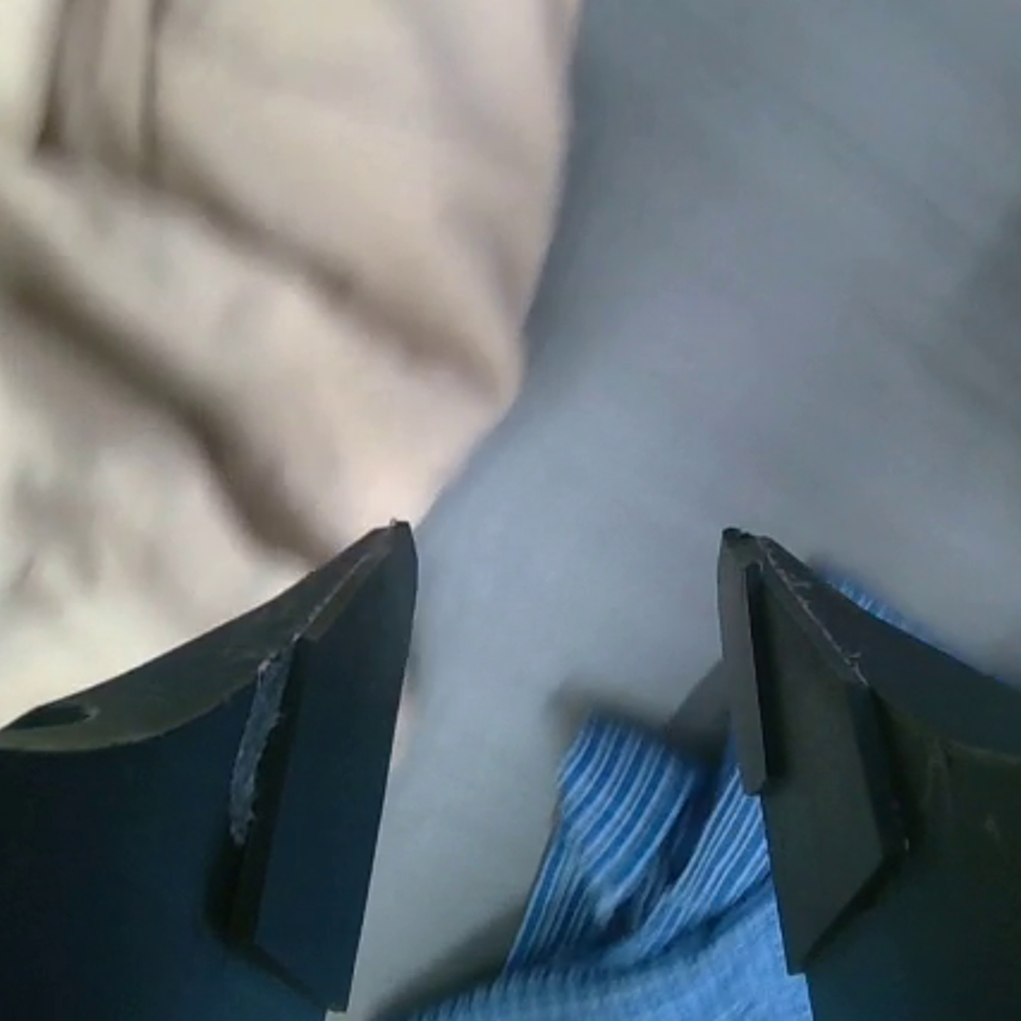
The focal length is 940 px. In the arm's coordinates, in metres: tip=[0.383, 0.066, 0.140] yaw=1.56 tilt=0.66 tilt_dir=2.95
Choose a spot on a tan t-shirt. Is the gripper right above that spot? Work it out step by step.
Tan t-shirt: at (130, 233)
Where the gripper would land: (514, 413)
Offset right in the picture: about -0.089 m
Offset up in the picture: about 0.049 m
Picture right, in the arm's axes = (cos(yaw), sin(yaw)) = (cos(1.56), sin(1.56)) = (0.011, 1.000)
Picture up, in the arm's axes = (-sin(yaw), cos(yaw)) = (-1.000, 0.011)
Move = offset right * picture right + offset up * picture up = -0.089 * (0.011, 1.000) + 0.049 * (-1.000, 0.011) = (-0.050, -0.088) m
Target = tip + move = (0.383, 0.066) + (-0.050, -0.088) = (0.333, -0.022) m
Distance to move = sqrt((-0.050)^2 + (-0.088)^2) = 0.101 m
Lined up (within 0.02 m)? 0.101 >= 0.02, so no
